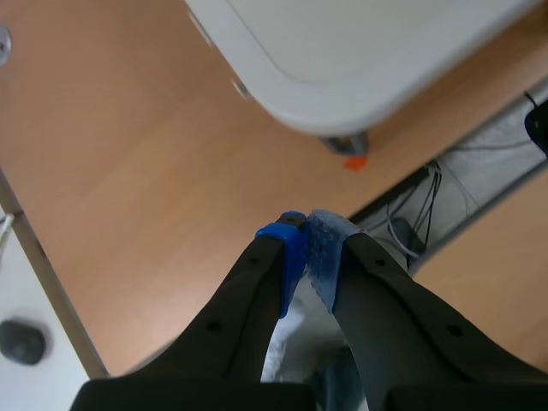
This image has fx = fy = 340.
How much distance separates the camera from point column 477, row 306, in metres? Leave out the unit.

0.350

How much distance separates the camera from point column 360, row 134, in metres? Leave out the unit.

0.286

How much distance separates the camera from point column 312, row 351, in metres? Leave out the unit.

1.137

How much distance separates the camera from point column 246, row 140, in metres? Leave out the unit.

0.445

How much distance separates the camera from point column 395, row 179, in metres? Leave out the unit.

0.389

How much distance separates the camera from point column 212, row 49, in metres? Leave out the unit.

0.457

